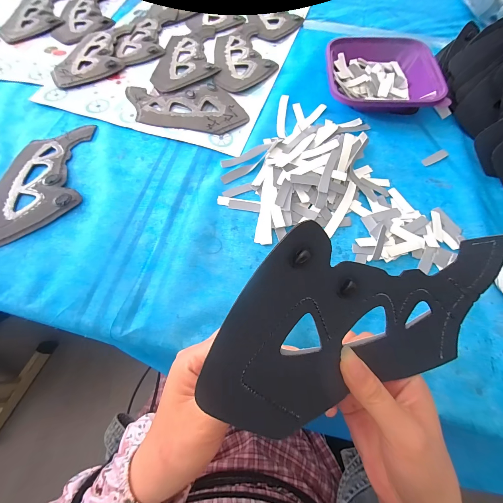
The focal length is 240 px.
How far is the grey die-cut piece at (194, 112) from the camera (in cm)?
41.6
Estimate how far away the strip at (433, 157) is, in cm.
37.8
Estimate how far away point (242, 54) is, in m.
0.473
